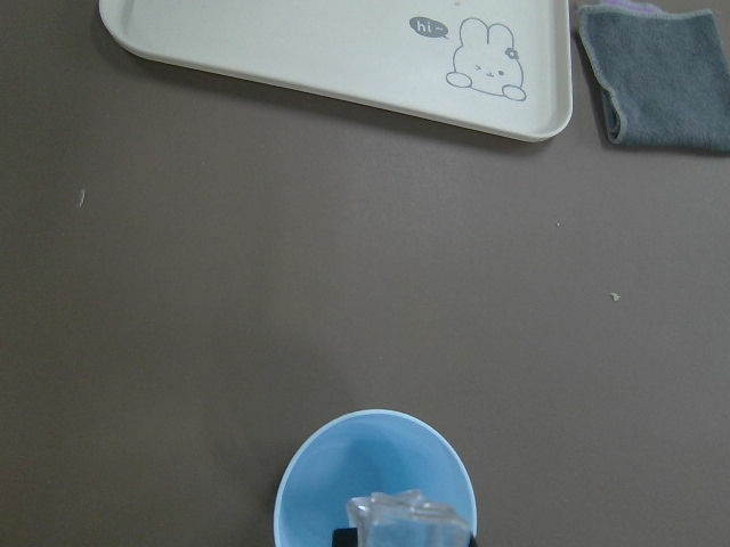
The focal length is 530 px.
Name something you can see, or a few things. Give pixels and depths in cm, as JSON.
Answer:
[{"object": "ice cube", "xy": [405, 519], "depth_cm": 15.1}, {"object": "cup", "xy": [343, 467], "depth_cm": 26.2}]

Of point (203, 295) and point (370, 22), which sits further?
point (370, 22)

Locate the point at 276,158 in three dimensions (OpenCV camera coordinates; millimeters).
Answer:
(-53, -70, 316)

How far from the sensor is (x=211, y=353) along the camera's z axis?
27.5 cm

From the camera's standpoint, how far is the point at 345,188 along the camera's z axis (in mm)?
321

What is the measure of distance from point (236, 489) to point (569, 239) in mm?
251

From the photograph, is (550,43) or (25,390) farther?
(550,43)

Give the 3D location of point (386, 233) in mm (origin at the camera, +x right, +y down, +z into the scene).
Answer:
(12, -26, 318)

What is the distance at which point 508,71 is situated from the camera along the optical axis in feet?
1.23

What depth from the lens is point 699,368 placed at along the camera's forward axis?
341mm

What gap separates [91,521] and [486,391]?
20.9cm

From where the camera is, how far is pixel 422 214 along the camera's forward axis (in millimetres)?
328

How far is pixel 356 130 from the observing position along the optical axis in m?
0.33

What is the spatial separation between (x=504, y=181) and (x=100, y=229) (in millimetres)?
244

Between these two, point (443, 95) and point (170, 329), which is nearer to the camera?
point (170, 329)

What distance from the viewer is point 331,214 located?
1.029 ft

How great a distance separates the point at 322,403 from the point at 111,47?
242mm

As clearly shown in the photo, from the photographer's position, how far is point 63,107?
0.29 m
